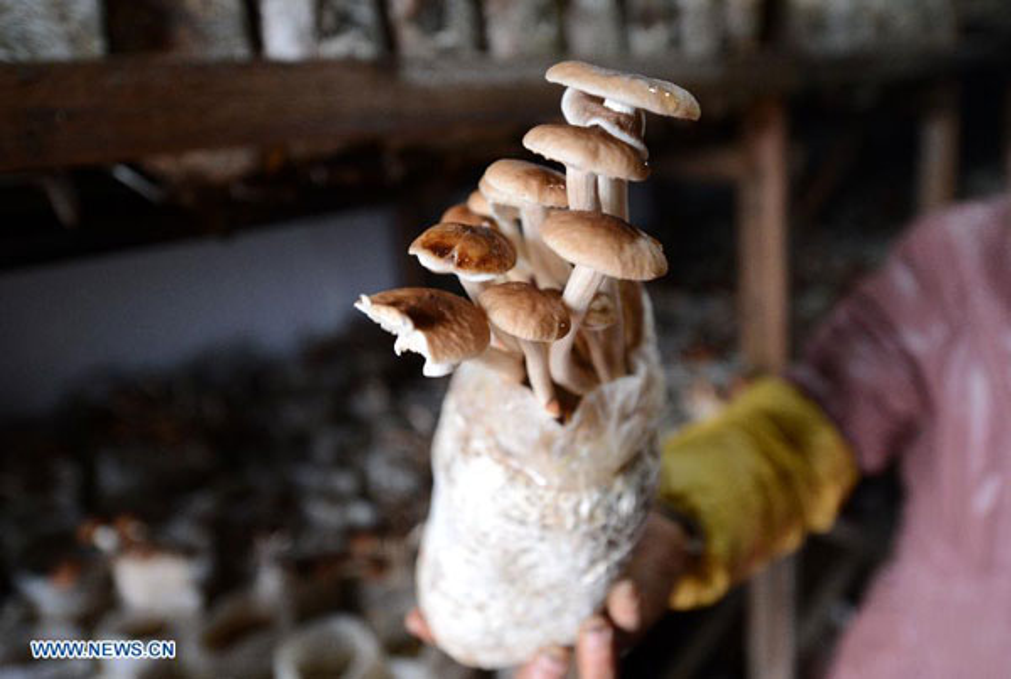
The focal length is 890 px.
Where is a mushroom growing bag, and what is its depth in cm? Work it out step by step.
Position in the image: (533, 507)
Edges: (455, 656), (644, 295)
Span in the image = √((644 - 455)² + (656 - 295)²) = 407 px
Physical span ≈ 20.7 cm
Distance from the camera = focal length · physical span / span in the image = 890 · 20.7 / 407 = 45.3 cm
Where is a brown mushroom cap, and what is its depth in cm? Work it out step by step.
Position in the image: (627, 88)
Edges: (550, 68), (700, 110)
Span in the image = √((700 - 550)² + (110 - 68)²) = 156 px
Physical span ≈ 6.1 cm
Distance from the camera = focal length · physical span / span in the image = 890 · 6.1 / 156 = 34.8 cm
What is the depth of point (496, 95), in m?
0.591
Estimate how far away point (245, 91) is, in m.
0.482
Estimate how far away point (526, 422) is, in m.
0.427
